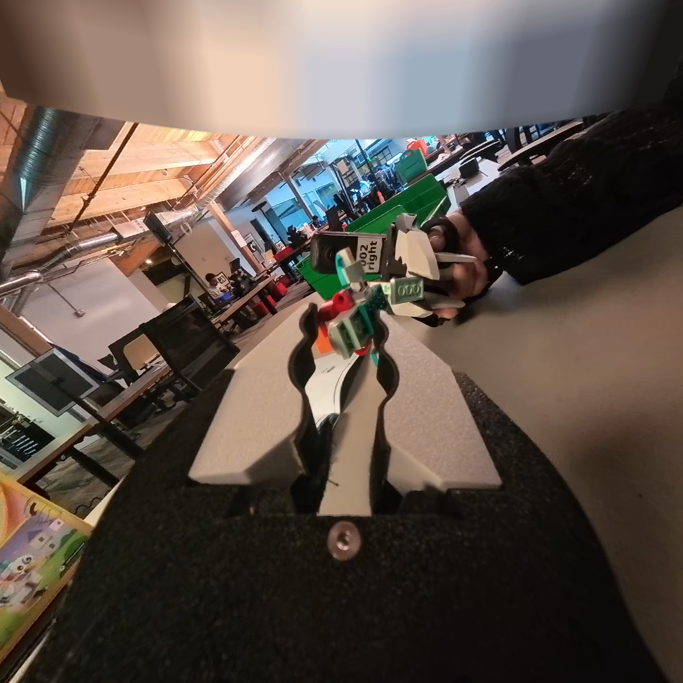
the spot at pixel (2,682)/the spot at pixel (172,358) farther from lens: spot at pixel (172,358)
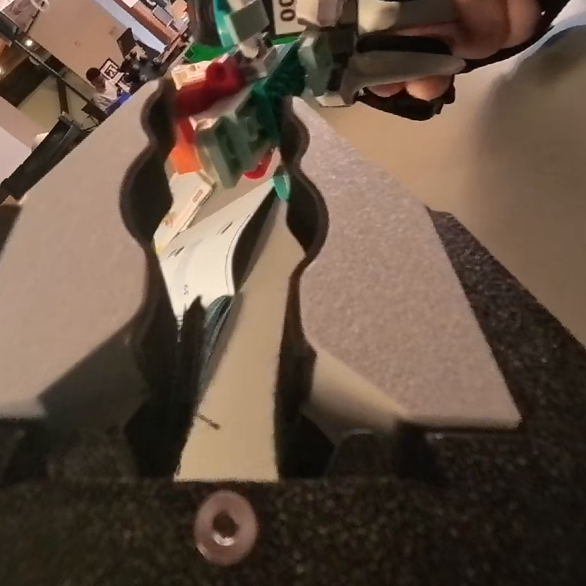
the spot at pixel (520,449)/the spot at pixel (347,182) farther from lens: spot at pixel (347,182)
